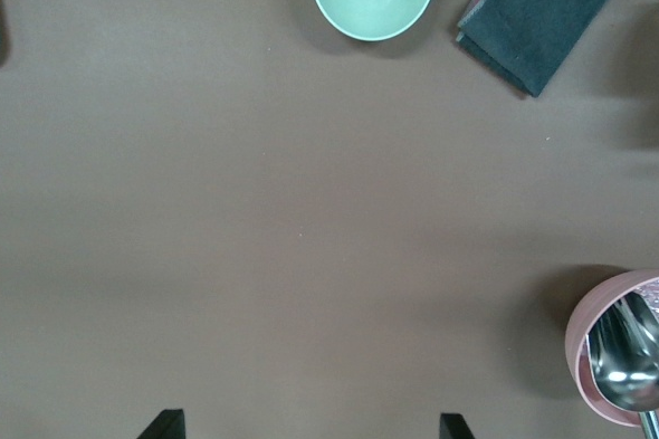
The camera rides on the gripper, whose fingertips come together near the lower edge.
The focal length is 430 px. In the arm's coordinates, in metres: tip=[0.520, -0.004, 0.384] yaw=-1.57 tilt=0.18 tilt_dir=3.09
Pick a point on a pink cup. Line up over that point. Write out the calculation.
Pink cup: pixel (613, 288)
Spot straight below the gripper: (335, 224)
Offset right in the image ≈ 0.314 m
Offset up in the image ≈ -0.062 m
Image right, in the arm's axes = (cos(yaw), sin(yaw)) = (cos(-1.57), sin(-1.57)) = (0.001, -1.000)
Image up, in the arm's axes = (-sin(yaw), cos(yaw)) = (1.000, 0.001)
Move = offset right × image right + offset up × image up = 0.314 × (0.001, -1.000) + (-0.062) × (1.000, 0.001) = (-0.062, -0.314) m
New position = tip + move = (0.520, -0.004) + (-0.062, -0.314) = (0.458, -0.318) m
Distance to move = √((-0.062)² + (-0.314)²) = 0.320 m
Lined up before the move (within 0.02 m)? 0.320 ≥ 0.02, so no
